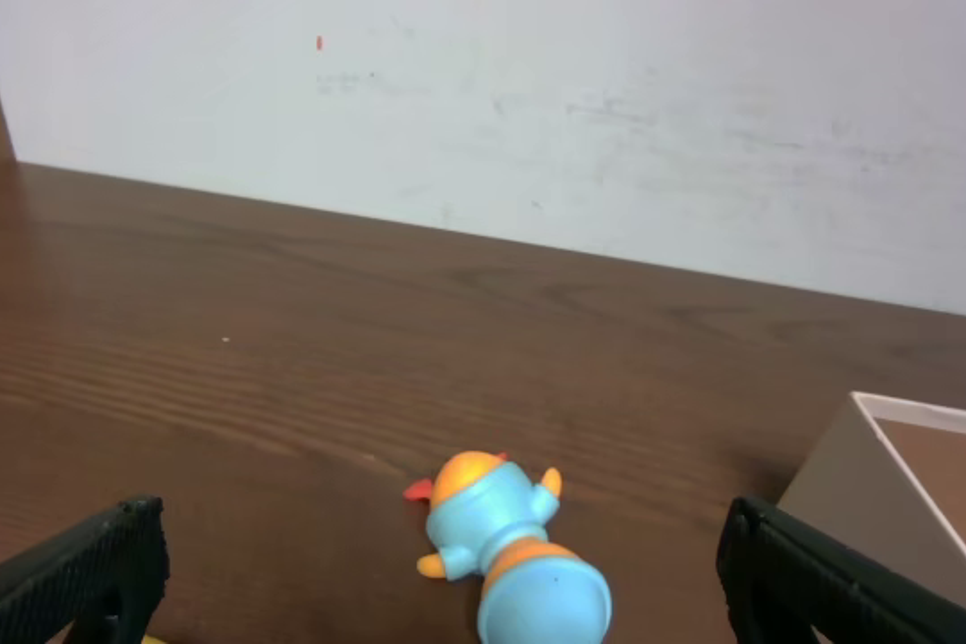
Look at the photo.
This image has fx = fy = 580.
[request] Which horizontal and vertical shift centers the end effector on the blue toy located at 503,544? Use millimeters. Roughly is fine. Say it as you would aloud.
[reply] Right by thirty millimetres, then down by one hundred twenty-five millimetres.
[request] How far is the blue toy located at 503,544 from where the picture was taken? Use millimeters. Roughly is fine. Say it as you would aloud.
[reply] Two hundred fifty-one millimetres.
